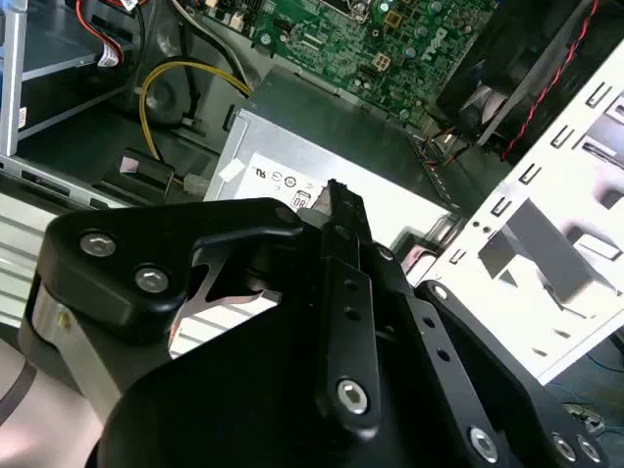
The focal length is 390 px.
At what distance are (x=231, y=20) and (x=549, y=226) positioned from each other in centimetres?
31.1

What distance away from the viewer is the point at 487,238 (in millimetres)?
219

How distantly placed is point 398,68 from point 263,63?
113 millimetres

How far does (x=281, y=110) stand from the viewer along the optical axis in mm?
228

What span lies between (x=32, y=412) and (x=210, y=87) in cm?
35.7

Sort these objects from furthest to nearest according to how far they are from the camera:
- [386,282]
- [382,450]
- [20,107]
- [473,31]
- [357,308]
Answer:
[473,31] > [20,107] > [386,282] > [357,308] > [382,450]

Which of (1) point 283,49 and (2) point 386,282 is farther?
(1) point 283,49

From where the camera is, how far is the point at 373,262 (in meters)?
0.119

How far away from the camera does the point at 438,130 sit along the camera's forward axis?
310mm

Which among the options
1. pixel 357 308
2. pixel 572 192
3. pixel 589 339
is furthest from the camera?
pixel 589 339

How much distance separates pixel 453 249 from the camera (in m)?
0.225

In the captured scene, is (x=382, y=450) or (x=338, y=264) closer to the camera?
(x=382, y=450)

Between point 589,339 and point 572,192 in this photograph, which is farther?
point 589,339

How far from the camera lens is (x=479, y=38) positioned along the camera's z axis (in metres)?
0.256

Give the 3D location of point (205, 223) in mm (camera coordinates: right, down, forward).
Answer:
(-26, -3, 96)

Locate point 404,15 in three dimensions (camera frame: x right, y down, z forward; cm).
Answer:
(7.1, -16.8, 29.5)

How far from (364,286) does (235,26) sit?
0.268m

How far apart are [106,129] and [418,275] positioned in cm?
25.7

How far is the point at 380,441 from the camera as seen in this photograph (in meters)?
0.067

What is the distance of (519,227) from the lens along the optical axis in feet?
1.194

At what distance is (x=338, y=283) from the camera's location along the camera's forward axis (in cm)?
9.2

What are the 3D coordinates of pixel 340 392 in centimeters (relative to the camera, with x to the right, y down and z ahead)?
(0.5, 2.6, 6.4)

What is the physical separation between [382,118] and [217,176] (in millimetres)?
188
